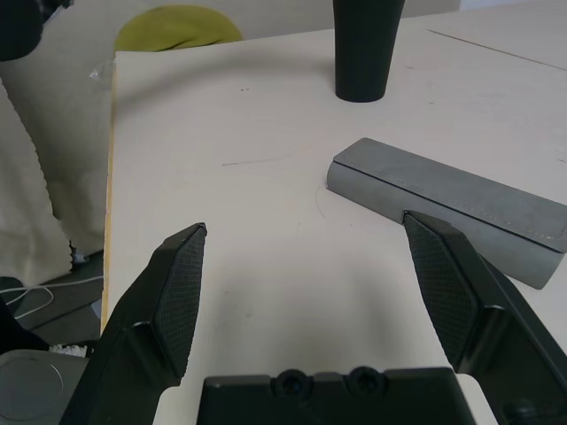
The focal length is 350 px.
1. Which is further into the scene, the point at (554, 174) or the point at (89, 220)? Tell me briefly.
My answer is the point at (89, 220).
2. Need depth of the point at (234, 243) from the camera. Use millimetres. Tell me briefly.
I'd say 246 mm.
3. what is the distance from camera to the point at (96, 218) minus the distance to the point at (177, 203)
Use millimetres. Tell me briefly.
It's 818 mm deeper.
